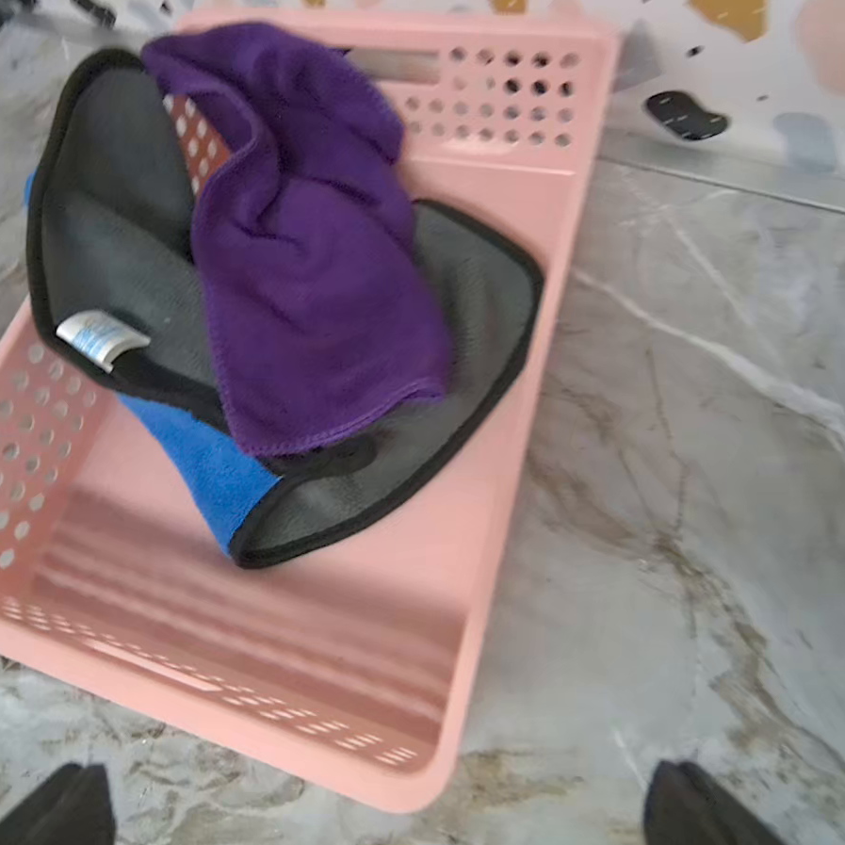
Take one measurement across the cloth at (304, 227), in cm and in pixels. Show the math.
True size ≈ 12.5 cm
Opposite edges: (192, 254), (410, 203)
Size in the image = √((410 - 192)² + (254 - 203)²) = 224 px
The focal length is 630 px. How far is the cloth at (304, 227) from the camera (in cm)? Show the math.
Depth = focal length · true size / size in the image = 630 · 12.5 / 224 = 35.2 cm
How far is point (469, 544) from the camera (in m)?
0.31
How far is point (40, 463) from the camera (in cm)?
33.4
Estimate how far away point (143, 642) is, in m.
0.32
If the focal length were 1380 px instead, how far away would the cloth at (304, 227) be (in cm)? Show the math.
Depth = focal length · true size / size in the image = 1380 · 12.5 / 224 = 77.0 cm
